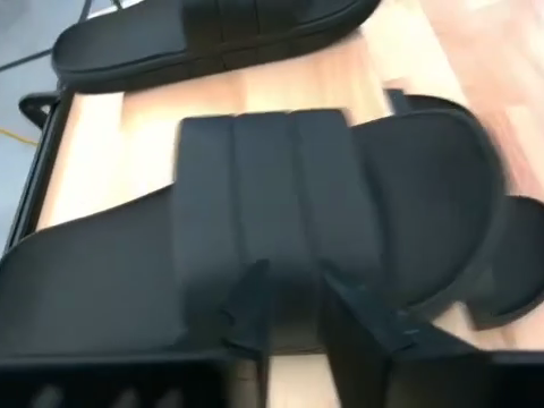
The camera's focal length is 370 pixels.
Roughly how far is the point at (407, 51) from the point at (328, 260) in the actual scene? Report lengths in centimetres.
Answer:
Approximately 40.4 centimetres
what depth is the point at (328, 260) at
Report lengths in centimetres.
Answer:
Approximately 12.0 centimetres
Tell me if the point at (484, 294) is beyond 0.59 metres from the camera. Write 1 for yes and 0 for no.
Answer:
0
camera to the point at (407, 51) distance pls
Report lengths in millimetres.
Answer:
Approximately 441 millimetres
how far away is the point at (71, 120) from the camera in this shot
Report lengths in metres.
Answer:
Approximately 0.561 metres
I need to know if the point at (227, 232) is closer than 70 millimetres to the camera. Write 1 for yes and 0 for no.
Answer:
0
